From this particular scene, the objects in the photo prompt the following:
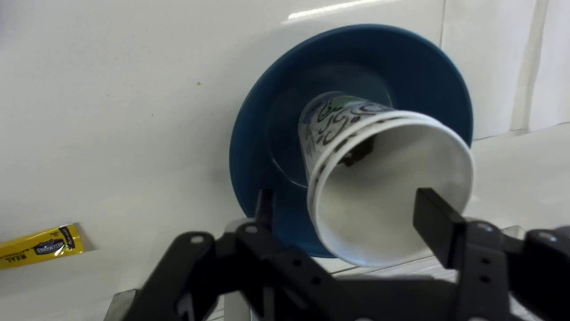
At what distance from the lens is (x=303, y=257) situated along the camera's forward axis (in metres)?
0.10

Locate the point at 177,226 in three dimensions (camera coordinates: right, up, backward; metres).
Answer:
(-0.104, -0.060, -0.310)

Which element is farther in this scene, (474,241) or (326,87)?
(326,87)

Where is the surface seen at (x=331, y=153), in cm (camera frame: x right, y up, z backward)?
(2.1, 0.4, -15.6)

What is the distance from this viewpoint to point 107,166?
27.3 centimetres

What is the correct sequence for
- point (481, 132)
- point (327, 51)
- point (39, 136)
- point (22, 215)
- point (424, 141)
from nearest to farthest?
point (424, 141), point (327, 51), point (39, 136), point (22, 215), point (481, 132)

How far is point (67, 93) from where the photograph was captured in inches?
9.60

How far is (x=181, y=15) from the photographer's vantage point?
0.23 meters

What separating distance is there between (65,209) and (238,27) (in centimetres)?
21.4

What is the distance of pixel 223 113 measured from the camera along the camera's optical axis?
0.27 m

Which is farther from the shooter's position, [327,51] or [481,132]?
[481,132]

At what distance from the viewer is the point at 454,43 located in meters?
0.27

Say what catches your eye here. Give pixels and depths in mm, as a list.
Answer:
- bowl (256, 120): 243 mm
- nested cups (327, 126): 188 mm

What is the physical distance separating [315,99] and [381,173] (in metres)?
0.08

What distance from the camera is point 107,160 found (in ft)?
0.89

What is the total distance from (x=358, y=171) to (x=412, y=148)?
2.00 inches

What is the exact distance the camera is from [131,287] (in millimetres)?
333

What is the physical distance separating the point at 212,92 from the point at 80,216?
164 millimetres
